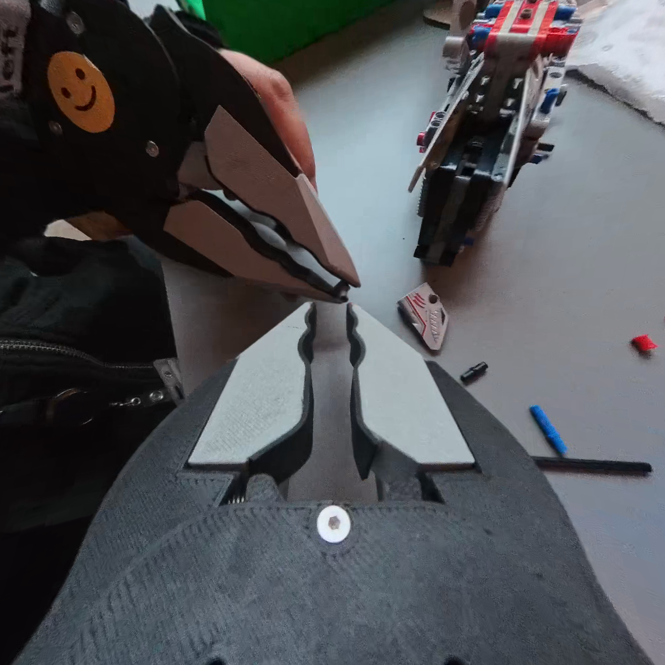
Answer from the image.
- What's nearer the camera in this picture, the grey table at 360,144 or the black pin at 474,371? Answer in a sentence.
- The black pin is the nearer one.
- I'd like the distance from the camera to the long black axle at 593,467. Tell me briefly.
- Approximately 14 cm.
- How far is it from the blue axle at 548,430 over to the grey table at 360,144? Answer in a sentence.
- I get 26 cm.
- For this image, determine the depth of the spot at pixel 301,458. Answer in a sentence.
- I'd say 7 cm.
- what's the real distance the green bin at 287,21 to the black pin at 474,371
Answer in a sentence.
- I'd say 38 cm.
